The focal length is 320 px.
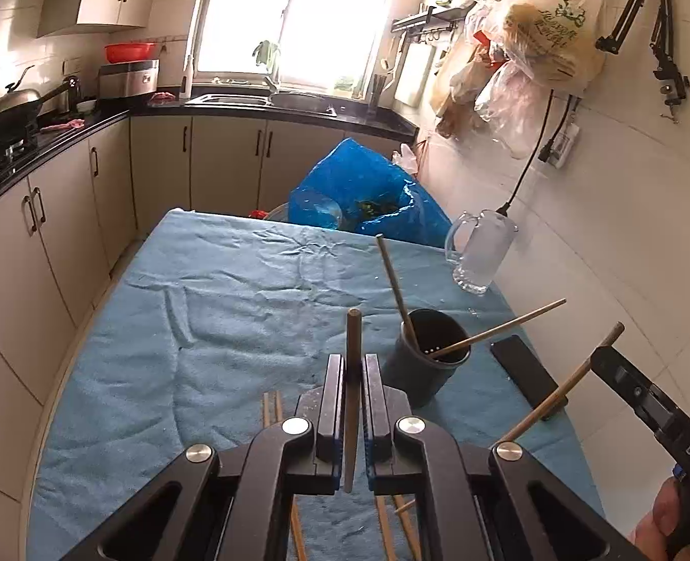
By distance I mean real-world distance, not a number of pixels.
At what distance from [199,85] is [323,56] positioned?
790mm

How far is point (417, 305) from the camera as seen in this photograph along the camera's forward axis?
20.30 inches

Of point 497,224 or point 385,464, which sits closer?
point 385,464

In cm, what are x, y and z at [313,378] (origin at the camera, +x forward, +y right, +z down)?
(36.4, -3.9, 11.7)

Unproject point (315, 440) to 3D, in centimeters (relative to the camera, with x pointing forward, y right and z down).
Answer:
(7.9, -0.8, 4.4)

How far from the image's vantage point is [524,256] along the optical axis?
0.690 meters

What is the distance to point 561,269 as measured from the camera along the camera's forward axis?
0.567 m

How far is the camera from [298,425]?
80mm

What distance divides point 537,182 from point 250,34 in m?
1.867

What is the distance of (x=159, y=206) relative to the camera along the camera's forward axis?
1463mm

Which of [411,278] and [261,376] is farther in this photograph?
[411,278]

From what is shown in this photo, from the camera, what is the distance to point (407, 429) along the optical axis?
77mm

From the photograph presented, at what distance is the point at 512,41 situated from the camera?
44.1cm

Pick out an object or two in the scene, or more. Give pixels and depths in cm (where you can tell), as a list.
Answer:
- wrinkled blue towel cloth (203, 329): 37.6 cm
- dark round plastic utensil cup (428, 370): 30.4 cm
- clear glass mug (484, 257)
- brown wooden chopstick (352, 401)
- flat black phone (525, 375): 42.7 cm

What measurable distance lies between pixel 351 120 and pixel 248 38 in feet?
3.242

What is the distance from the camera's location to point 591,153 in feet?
1.548

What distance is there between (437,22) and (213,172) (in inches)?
50.43

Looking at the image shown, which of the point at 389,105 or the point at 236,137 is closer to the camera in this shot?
the point at 236,137
